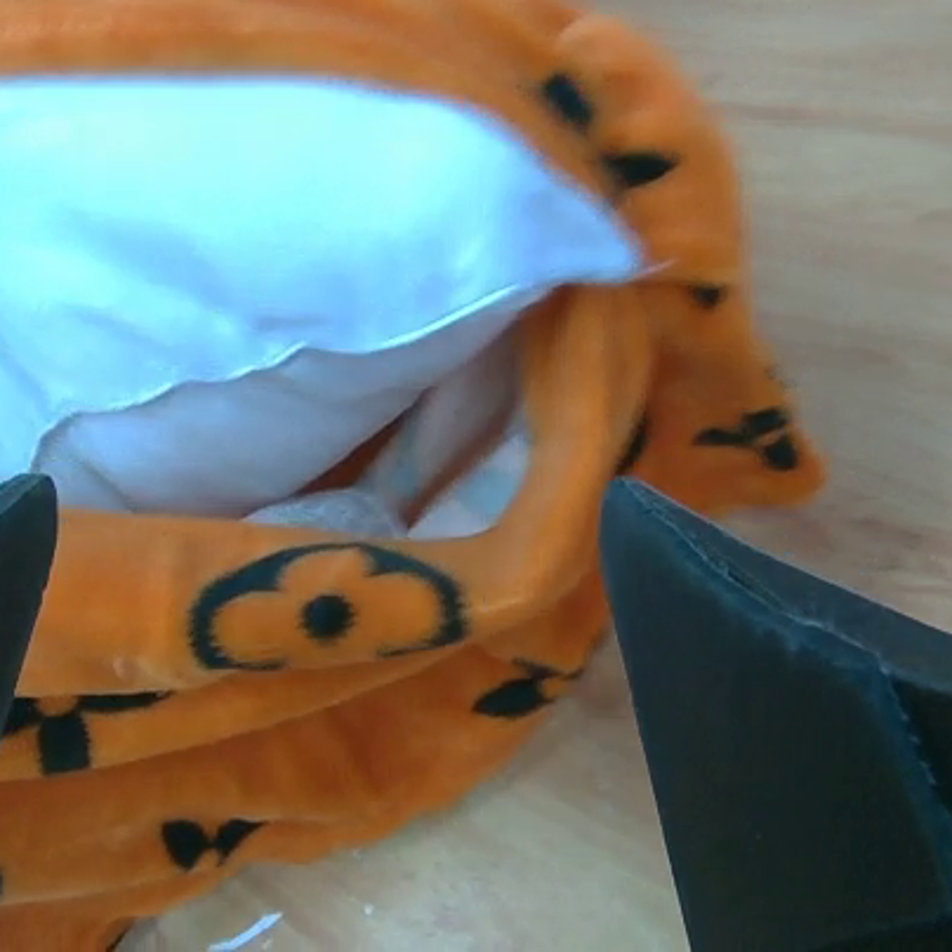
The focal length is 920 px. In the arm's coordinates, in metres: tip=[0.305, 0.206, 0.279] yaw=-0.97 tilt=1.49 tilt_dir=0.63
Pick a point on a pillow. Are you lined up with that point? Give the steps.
Pillow: at (177, 291)
Spot straight below the gripper: (593, 806)
Gap right in the image ≈ -0.049 m
Gap up in the image ≈ 0.076 m
Image right, in the arm's axes = (cos(yaw), sin(yaw)) = (cos(-0.97), sin(-0.97)) = (0.565, -0.825)
Image up, in the arm's axes = (-sin(yaw), cos(yaw)) = (0.825, 0.565)
Move = gap right * image right + gap up * image up = -0.049 * (0.565, -0.825) + 0.076 * (0.825, 0.565) = (0.035, 0.083) m
New position = tip + move = (0.305, 0.206) + (0.035, 0.083) = (0.340, 0.289) m
Length of the move = sqrt(0.035^2 + 0.083^2) = 0.090 m
Lined up (within 0.02 m)? 0.090 >= 0.02, so no
